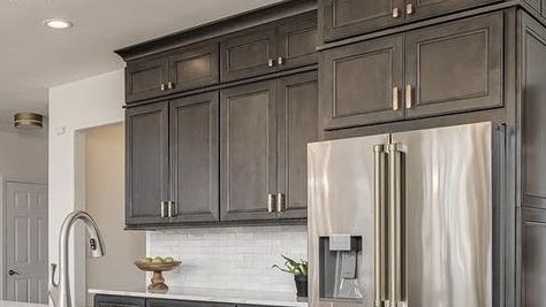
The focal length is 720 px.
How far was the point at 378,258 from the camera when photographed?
3.31 m

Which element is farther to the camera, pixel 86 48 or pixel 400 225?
pixel 86 48

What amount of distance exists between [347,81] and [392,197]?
2.28 feet

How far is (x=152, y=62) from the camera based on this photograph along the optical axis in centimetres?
514

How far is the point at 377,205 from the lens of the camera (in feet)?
10.9

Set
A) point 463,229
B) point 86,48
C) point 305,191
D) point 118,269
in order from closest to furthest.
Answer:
point 463,229
point 305,191
point 86,48
point 118,269

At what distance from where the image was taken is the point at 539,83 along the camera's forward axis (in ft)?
11.4

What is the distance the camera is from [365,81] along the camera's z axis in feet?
11.9

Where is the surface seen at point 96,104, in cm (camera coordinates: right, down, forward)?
(-147, -41, 595)

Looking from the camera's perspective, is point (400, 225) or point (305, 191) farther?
point (305, 191)

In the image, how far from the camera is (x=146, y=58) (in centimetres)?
517

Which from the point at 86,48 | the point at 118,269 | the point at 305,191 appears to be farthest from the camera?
the point at 118,269

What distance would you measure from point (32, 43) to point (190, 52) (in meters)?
1.11

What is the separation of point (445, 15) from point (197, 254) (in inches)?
106

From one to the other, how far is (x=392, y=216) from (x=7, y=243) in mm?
6223

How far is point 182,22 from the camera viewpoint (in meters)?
4.70

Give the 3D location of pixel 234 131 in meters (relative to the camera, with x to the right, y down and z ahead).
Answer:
(-0.25, -0.13, 4.66)

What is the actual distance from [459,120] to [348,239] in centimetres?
73

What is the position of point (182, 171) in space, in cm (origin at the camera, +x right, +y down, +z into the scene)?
(-62, 13, 493)

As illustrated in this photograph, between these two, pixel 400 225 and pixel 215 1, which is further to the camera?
pixel 215 1

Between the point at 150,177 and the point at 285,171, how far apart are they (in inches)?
47.4

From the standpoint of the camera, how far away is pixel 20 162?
8.62 metres

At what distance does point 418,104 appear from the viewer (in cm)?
343
